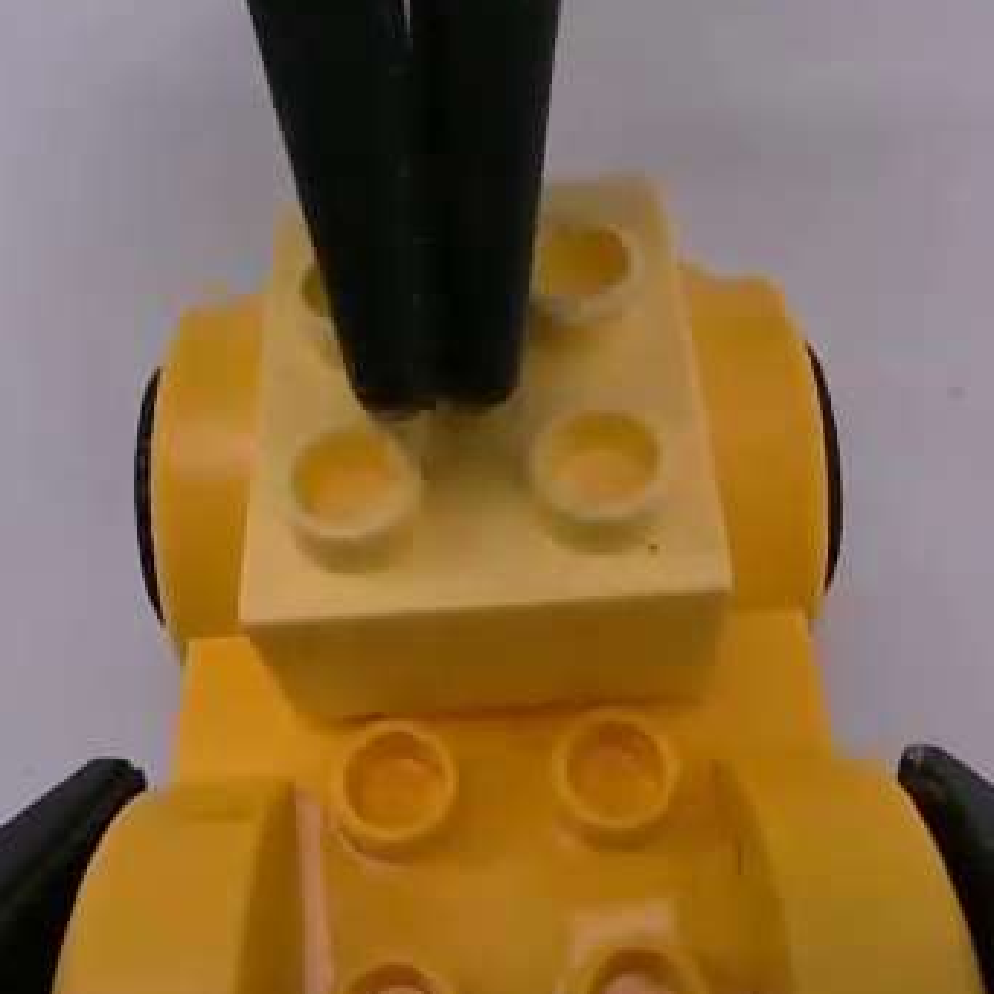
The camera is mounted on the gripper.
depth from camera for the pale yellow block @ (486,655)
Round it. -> 3 in.
